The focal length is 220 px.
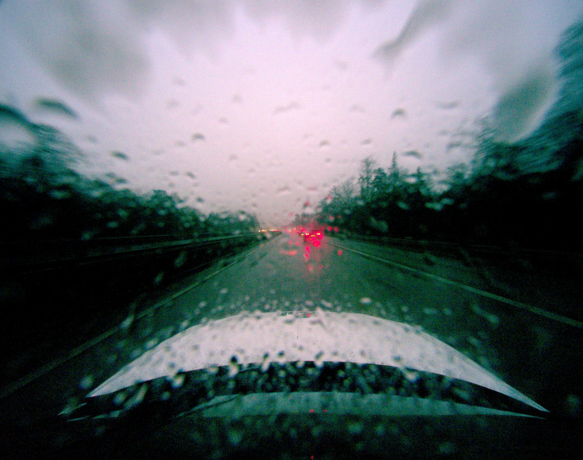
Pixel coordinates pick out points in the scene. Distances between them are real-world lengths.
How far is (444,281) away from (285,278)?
4635 mm

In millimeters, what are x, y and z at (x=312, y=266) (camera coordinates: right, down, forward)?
(677, 1516, 8947)

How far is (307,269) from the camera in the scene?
8.40 meters

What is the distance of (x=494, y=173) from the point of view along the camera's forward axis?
61.8ft

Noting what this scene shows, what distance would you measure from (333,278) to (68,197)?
127 ft

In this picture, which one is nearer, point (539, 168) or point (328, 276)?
point (328, 276)

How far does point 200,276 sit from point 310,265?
14.0 ft

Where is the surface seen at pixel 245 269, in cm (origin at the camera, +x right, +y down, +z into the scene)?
(-196, 156, 849)

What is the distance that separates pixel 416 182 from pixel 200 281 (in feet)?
193

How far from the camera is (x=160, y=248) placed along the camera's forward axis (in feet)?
27.5

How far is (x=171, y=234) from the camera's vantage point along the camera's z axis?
28.8ft

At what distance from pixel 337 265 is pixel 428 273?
319 cm

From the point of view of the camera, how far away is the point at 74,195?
1131 inches

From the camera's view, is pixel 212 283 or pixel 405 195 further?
pixel 405 195

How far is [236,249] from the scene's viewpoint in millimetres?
15459

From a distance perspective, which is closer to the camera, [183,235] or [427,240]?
[183,235]

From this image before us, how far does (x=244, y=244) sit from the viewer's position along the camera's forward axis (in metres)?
19.3

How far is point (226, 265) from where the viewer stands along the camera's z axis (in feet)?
30.3

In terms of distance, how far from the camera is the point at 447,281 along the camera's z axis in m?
6.39

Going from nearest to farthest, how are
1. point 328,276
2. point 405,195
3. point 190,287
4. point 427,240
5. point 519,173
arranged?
point 190,287
point 328,276
point 427,240
point 519,173
point 405,195

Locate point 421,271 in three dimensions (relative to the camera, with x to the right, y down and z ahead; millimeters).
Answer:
(4444, 1504, 7721)

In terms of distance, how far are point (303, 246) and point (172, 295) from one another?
18.7 meters

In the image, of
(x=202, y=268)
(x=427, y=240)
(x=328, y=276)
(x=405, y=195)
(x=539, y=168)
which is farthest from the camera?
(x=405, y=195)
